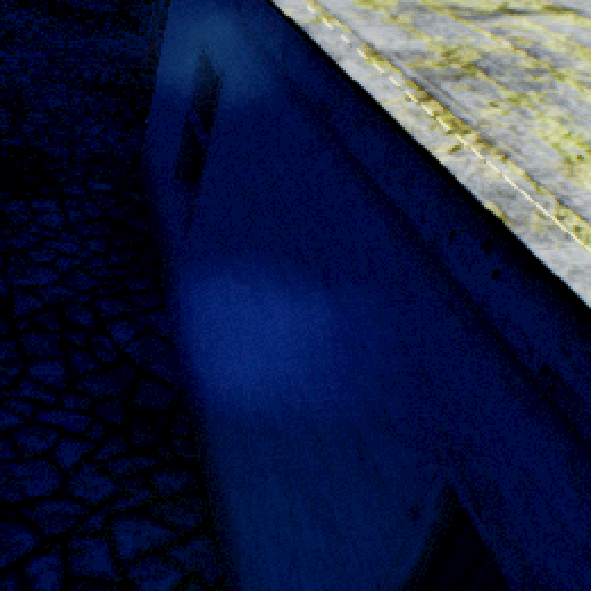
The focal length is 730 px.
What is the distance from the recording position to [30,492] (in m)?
5.19

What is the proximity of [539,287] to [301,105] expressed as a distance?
92.7 inches

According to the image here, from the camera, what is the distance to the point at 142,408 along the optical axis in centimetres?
613

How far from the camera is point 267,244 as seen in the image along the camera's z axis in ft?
15.3

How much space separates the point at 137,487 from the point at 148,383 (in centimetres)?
110

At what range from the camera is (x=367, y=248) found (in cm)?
342

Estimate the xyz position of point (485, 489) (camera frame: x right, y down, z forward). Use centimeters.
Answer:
(61, 61, 261)

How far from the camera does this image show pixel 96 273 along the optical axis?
7.45m

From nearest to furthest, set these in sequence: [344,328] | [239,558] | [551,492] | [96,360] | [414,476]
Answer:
[551,492] → [414,476] → [344,328] → [239,558] → [96,360]

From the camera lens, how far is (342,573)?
3566 mm

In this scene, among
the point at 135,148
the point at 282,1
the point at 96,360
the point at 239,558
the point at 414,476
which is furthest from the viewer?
the point at 135,148

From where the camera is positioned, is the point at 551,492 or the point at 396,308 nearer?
the point at 551,492

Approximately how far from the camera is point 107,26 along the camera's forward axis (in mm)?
14961

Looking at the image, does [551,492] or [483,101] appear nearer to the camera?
[551,492]

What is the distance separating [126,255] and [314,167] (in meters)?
4.34

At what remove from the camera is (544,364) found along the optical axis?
2.26 metres

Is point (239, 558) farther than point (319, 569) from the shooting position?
Yes

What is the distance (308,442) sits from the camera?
3.97 m

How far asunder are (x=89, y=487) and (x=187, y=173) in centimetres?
335

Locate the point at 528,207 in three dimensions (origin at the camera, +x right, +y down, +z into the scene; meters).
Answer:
(0.73, -0.29, 2.36)

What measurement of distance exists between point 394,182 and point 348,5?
1.79m

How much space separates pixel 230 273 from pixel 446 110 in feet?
8.85

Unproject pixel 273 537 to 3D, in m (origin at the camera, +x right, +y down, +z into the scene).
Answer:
(-0.15, 1.31, 4.36)
